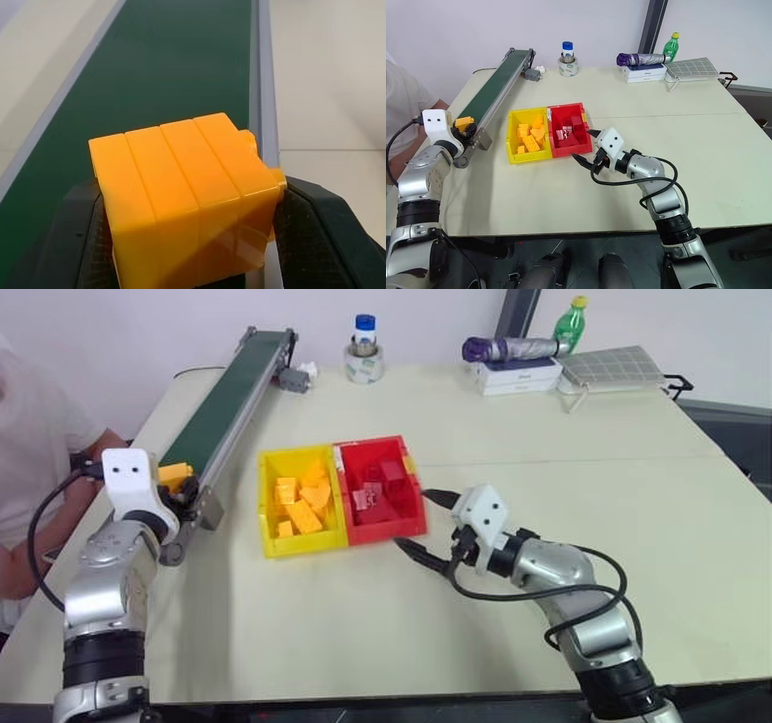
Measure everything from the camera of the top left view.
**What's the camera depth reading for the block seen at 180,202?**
0.086 m.

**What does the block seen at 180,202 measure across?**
0.042 m.

